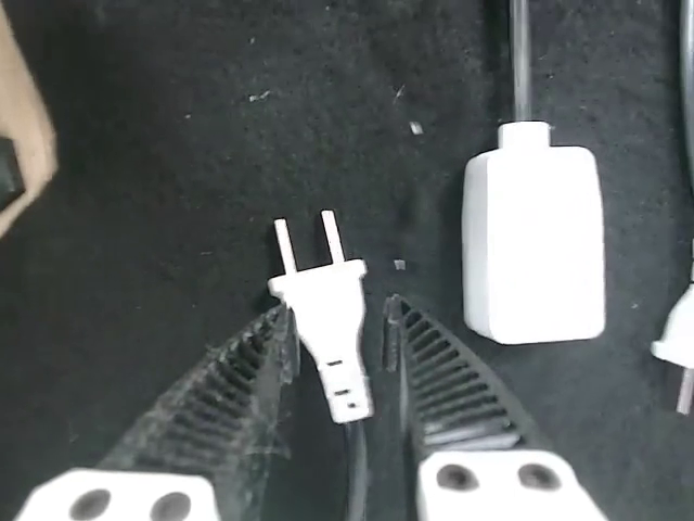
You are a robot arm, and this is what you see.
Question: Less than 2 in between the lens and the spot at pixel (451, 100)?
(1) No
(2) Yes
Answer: 1

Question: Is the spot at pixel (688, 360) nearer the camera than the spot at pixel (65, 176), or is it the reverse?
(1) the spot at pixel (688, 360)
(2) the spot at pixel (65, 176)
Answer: 2

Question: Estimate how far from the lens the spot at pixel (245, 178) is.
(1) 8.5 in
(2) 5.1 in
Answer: 2

